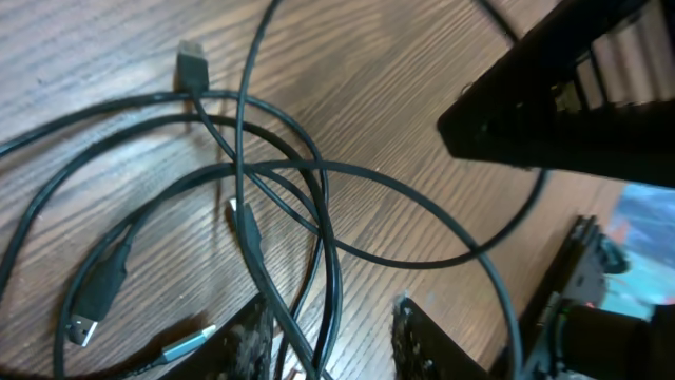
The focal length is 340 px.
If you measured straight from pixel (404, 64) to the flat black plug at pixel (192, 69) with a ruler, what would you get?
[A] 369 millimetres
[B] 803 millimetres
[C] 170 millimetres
C

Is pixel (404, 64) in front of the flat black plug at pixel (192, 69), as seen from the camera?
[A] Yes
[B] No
B

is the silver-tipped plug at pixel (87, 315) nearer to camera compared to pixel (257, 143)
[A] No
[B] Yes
B

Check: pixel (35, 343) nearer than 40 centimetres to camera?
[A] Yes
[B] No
A

